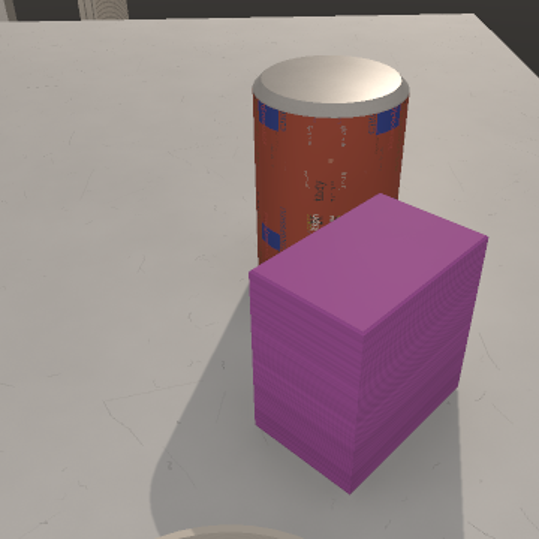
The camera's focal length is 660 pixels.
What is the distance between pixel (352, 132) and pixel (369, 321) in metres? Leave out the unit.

0.11

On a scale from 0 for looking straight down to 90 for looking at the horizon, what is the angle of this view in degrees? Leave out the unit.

55

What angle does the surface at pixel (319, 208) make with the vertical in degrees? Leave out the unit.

0

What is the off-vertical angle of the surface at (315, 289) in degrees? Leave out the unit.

90

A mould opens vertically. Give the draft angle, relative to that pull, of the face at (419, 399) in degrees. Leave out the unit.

0

